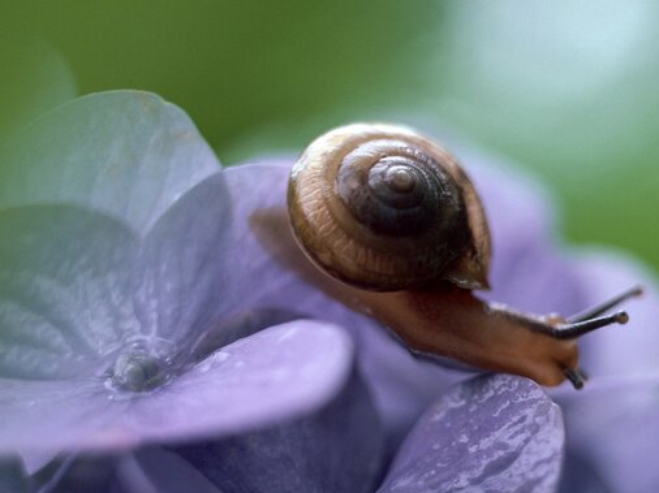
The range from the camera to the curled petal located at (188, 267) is 122mm.
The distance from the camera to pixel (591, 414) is 145mm.
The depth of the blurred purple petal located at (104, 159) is 122mm.
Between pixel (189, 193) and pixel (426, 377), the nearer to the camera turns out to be pixel (189, 193).
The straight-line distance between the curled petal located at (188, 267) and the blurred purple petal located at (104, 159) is 9mm.
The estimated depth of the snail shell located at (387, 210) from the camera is 128mm.
